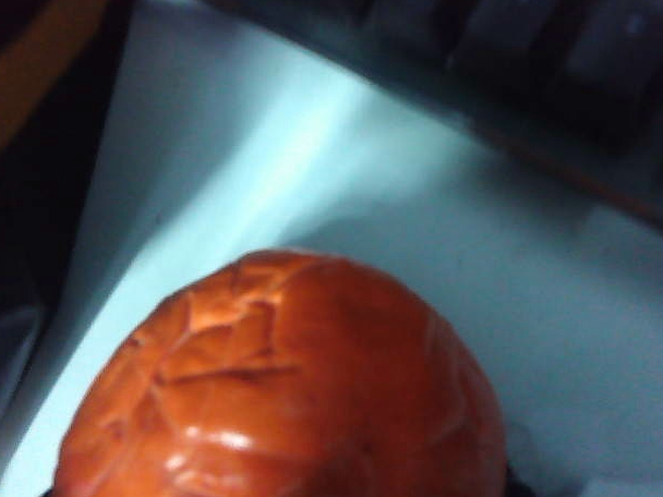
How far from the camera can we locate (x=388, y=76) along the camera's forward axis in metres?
0.115

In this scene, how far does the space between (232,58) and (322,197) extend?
0.058m

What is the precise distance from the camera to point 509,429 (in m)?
0.114

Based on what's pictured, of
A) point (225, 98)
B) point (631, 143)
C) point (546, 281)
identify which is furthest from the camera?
point (225, 98)

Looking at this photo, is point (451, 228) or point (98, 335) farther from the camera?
point (98, 335)

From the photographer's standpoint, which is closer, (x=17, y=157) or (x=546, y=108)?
(x=546, y=108)

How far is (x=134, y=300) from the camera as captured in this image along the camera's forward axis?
6.42 inches

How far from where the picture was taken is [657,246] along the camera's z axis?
0.107 meters

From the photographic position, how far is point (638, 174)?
0.090 meters

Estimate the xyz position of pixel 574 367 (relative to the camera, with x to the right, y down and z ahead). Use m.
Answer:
(0.054, 0.027, 0.110)

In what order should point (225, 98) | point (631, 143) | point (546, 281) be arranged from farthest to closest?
point (225, 98), point (546, 281), point (631, 143)

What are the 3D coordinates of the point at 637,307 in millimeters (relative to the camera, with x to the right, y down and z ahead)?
(67, 13, 107)

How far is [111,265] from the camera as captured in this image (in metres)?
0.169

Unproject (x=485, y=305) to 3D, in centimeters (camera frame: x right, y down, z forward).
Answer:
(3.8, 1.4, 12.0)

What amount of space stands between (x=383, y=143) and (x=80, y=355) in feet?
0.402

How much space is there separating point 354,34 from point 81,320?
12.9cm

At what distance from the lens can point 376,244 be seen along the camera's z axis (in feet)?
0.436

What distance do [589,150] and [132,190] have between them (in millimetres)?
138

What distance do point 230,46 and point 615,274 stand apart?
0.130 metres

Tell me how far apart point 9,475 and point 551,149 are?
0.658ft

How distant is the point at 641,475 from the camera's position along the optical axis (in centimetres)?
10.2

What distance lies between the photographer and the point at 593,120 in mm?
92

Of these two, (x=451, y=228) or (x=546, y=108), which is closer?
(x=546, y=108)
